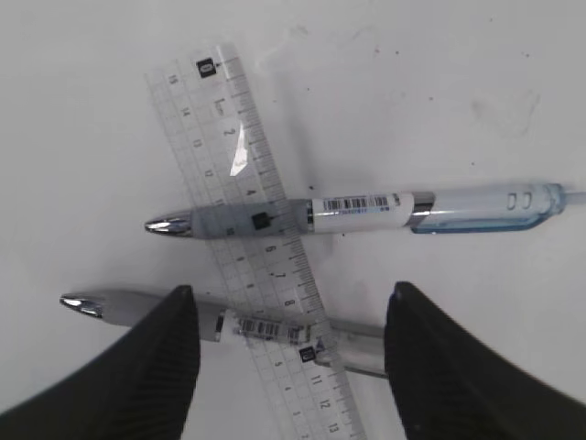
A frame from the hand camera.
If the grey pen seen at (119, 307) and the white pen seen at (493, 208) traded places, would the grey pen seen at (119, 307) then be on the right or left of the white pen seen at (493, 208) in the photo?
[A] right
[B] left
A
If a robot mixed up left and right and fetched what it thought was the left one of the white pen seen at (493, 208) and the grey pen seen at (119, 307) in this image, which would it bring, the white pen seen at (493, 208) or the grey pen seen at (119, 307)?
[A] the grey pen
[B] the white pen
B
